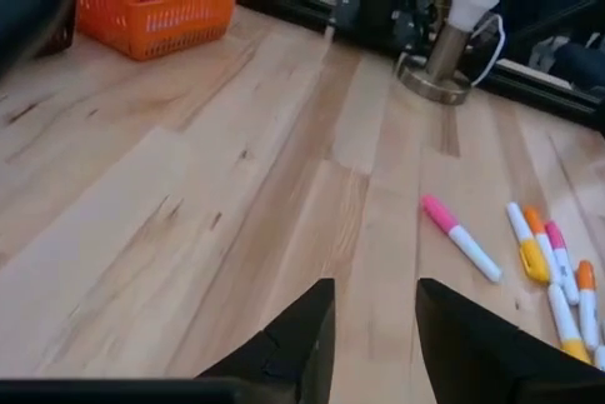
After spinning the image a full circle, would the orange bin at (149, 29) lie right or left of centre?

left

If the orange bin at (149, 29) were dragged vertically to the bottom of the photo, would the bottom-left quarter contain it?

yes

